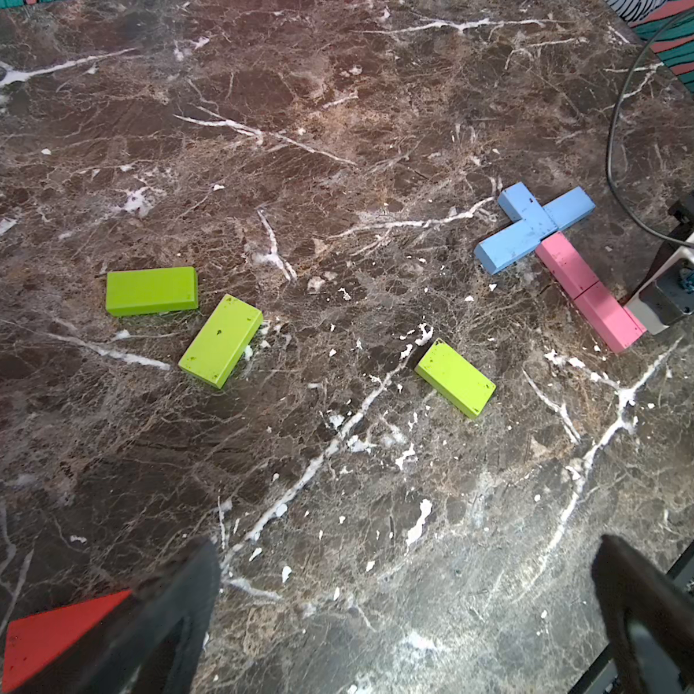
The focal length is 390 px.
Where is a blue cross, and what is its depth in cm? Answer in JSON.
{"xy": [538, 222], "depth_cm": 38.9}
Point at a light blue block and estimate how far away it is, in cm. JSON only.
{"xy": [573, 206], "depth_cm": 40.9}
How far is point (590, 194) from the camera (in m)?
0.441
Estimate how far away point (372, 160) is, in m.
0.393
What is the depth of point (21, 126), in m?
0.329
